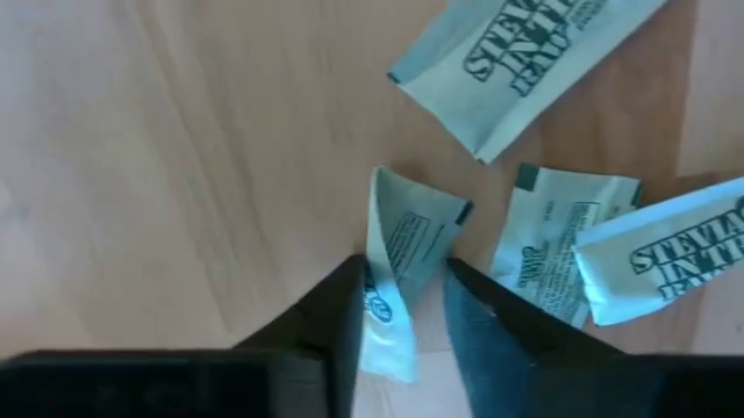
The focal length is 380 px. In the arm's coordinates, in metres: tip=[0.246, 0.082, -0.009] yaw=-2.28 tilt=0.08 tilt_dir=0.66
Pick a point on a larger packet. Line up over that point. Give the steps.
Larger packet: pixel (416, 214)
Where the gripper would land: (409, 277)
Offset right in the image ~ 0.002 m
Offset up in the image ~ 0.020 m
Image right, in the arm's axes = (cos(yaw), sin(yaw)) = (cos(-2.28), sin(-2.28)) = (-0.651, -0.759)
Image up, in the arm's axes = (-sin(yaw), cos(yaw)) = (0.759, -0.651)
Move = offset right * image right + offset up * image up = 0.002 * (-0.651, -0.759) + 0.020 * (0.759, -0.651) = (0.014, -0.015) m
New position = tip + move = (0.246, 0.082) + (0.014, -0.015) = (0.260, 0.067) m
Distance to move = sqrt(0.014**2 + (-0.015)**2) = 0.021 m
Already lined up (within 0.02 m)? 0.021 >= 0.02, so no
